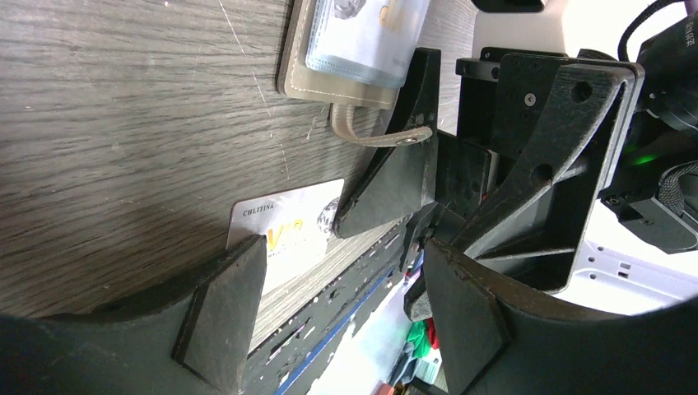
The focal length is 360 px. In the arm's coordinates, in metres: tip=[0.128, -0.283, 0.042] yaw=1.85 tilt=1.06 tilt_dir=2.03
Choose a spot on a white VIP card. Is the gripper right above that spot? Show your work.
White VIP card: at (289, 216)
Spot straight below the gripper: (283, 216)
Gap right in the image ≈ 0.004 m
Gap up in the image ≈ -0.003 m
Image right, in the arm's axes = (cos(yaw), sin(yaw)) = (cos(1.85), sin(1.85)) = (-0.276, 0.961)
Image up, in the arm's axes = (-sin(yaw), cos(yaw)) = (-0.961, -0.276)
Move = gap right × image right + gap up × image up = 0.004 × (-0.276, 0.961) + (-0.003) × (-0.961, -0.276) = (0.002, 0.005) m
Goal = tip + move = (0.128, -0.283) + (0.002, 0.005) = (0.130, -0.278) m
Distance to move = √(0.002² + 0.005²) = 0.005 m
Lined up (within 0.02 m)? 0.005 < 0.02, so yes
